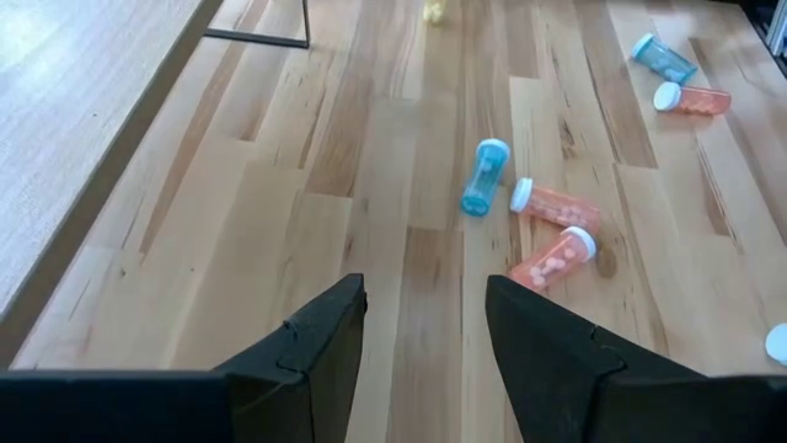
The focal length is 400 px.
To line up with the blue bottle at pixel (493, 153), the gripper must shift right.
The left/right gap between the gripper fingers and the white-capped pink bottle at pixel (561, 257) measures 10.9 centimetres to the right.
To be level with the white-capped pink bottle at pixel (561, 257), the gripper must still advance 16.6 centimetres.
For the fingertips to be even with the blue bottle at pixel (493, 153), the arm must advance 22.5 centimetres.
